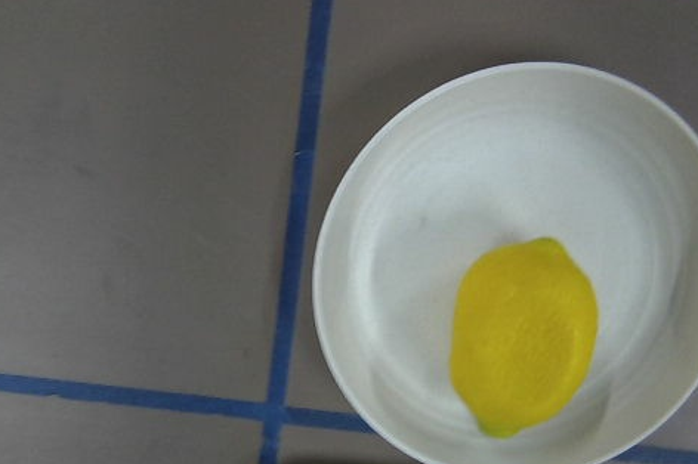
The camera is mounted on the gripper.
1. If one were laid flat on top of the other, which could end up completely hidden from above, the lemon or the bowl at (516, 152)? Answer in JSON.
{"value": "the lemon"}
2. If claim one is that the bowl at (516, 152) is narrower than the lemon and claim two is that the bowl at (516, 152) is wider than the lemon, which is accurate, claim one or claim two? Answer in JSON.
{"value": "claim two"}
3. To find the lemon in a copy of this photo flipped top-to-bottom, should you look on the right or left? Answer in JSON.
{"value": "right"}
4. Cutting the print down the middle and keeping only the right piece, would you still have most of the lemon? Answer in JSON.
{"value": "yes"}
